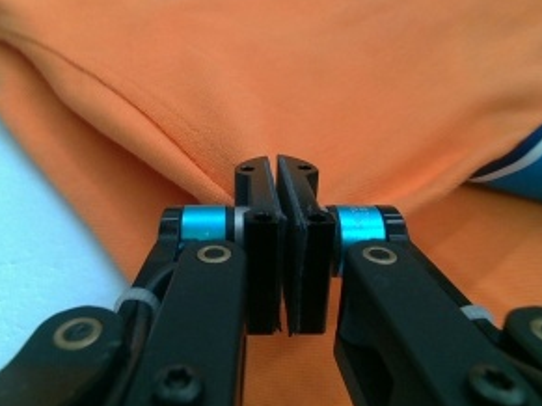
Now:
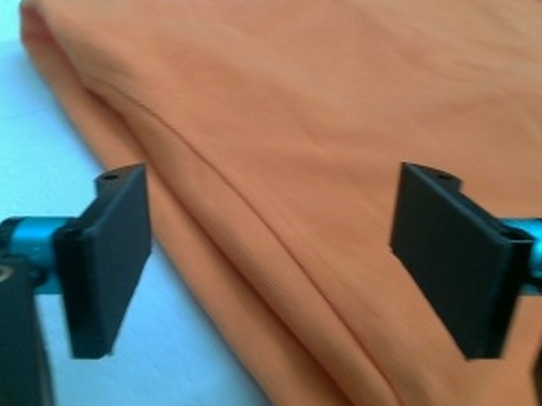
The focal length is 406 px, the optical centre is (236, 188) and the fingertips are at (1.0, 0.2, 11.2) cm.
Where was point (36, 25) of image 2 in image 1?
out of view
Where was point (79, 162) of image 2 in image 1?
[17, 173]
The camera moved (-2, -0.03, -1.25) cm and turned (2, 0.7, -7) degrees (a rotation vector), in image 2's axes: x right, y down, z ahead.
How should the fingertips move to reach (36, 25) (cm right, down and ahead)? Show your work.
Same point in image 1: out of view, so can't triangulate
Estimated depth: about 19.8 cm
Right of the camera: about -9.9 cm
Down from the camera: about -8.0 cm
From the fingertips = (right, down, depth) - fingertips = (-9.9, -8.0, 19.8) - (1.0, 0.2, 11.2) = (-10.9, -8.2, 8.6) cm
Between the fingers? no
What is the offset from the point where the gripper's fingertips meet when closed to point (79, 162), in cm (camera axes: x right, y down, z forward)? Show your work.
Same point in image 1: (17, 173)
Lens distortion: small
With the camera's turn undone = (17, 173) rotated by (-2, -0.7, 7) degrees = (14, 160)
Disparity in x = 14 - 79 = -65 px
Pixels from centre = 14 - 236 = -222 px
Depth = (focal length * move right - pixels from centre * move ahead) / disparity = (406 * (-2) - (-222) * (-1.25)) / (-65) = (-812 - 277.5) / (-65) = -1089.5 / (-65) = 16.8 cm
Right of the camera = (x - centre x) * depth / focal length = (79 - 236) * 16.8 / 406 = -6.5 cm
Down from the camera = (y - centre y) * depth / focal length = (162 - 188) * 16.8 / 406 = -1.1 cm
From the fingertips = (right, down, depth) - fingertips = (-6.5, -1.1, 16.8) - (1.0, 0.2, 11.2) = (-7.5, -1.3, 5.6) cm
Between the fingers? no
